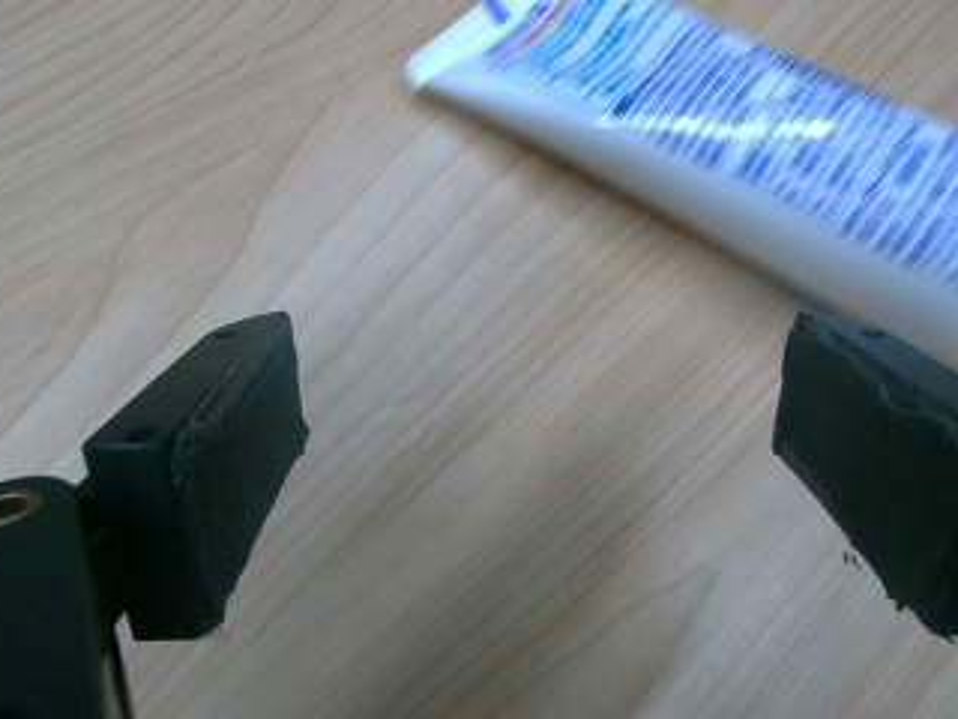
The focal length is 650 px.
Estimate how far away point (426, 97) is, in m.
0.160
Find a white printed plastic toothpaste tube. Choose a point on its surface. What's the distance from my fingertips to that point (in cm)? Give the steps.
Where the fingertips would meet: pixel (552, 371), depth ≈ 11.2 cm
White printed plastic toothpaste tube: pixel (905, 223), depth ≈ 13.3 cm
Ahead = object depth - fingertip depth = 13.3 - 11.2 = 2.1 cm
Right of the fingertips ≈ 7.5 cm
Down from the fingertips ≈ -3.0 cm
Total distance = √(ahead² + right² + down²) = √(2.1² + 7.5² + (-3.0)²) = 8.3 cm
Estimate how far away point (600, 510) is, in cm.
13.0
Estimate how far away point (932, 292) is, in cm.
13.3
